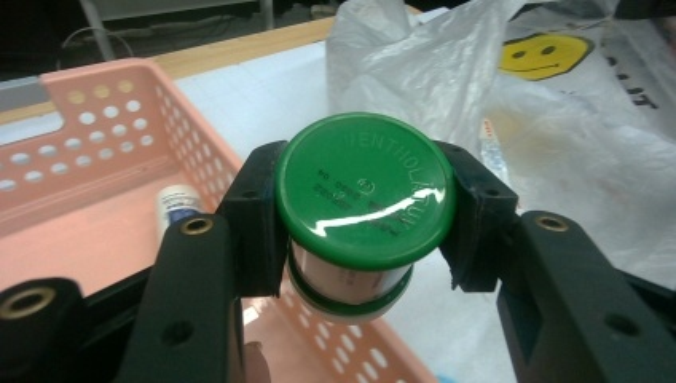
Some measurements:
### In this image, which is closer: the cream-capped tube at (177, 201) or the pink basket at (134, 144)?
The cream-capped tube is closest.

